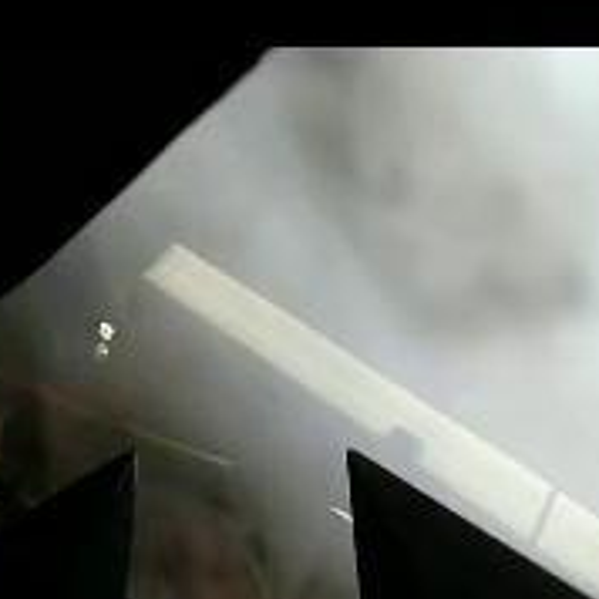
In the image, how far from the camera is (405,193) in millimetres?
273

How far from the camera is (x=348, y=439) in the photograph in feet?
0.95

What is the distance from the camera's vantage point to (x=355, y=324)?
0.29m

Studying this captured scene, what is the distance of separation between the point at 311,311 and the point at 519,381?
3.06 inches

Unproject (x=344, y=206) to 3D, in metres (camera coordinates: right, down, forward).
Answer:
(0.016, -0.033, 0.283)

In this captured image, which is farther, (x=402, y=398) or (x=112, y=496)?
(x=402, y=398)

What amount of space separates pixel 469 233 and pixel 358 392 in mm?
69

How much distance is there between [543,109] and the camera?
250 millimetres

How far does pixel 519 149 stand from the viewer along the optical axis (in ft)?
0.84

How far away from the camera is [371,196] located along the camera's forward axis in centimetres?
27.8

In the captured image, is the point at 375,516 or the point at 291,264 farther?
the point at 291,264

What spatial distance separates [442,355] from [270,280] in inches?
2.76

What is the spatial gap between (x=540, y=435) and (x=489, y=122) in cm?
10.3

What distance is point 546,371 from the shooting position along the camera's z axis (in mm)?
259

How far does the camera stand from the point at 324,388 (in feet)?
0.96

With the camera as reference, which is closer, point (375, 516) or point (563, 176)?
point (375, 516)

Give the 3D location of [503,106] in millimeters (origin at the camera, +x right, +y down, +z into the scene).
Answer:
(63, -60, 256)

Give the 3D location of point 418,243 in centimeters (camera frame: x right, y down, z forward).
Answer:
(4.1, -1.9, 27.3)

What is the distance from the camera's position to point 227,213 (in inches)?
11.89

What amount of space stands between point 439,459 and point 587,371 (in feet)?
0.19

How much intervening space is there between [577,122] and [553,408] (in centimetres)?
8.9
